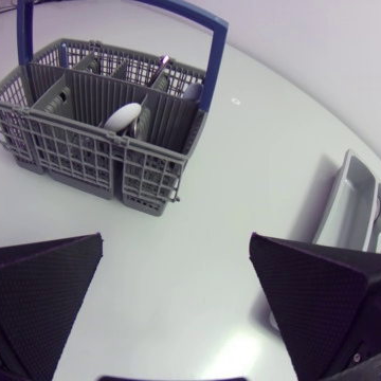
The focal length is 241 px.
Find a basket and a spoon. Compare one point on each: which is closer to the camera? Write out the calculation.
Basket: at (98, 116), depth: about 27.2 cm
Spoon: at (125, 114), depth: about 18.6 cm
Comparison: 18.6 < 27.2
Answer: spoon
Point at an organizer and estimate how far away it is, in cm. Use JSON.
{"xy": [368, 207], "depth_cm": 31.9}
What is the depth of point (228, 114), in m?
0.43
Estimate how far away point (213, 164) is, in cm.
34.8
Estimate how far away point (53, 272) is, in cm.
6.3
